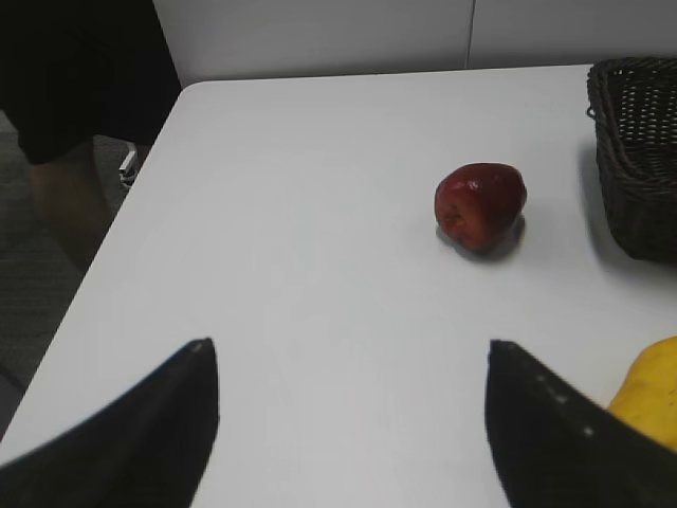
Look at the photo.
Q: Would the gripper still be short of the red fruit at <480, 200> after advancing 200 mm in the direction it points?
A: yes
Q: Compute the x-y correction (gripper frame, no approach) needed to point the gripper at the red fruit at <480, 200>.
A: right: 0.109 m / down: 0.045 m
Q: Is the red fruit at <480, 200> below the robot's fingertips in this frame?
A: no
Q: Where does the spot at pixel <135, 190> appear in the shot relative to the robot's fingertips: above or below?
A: above
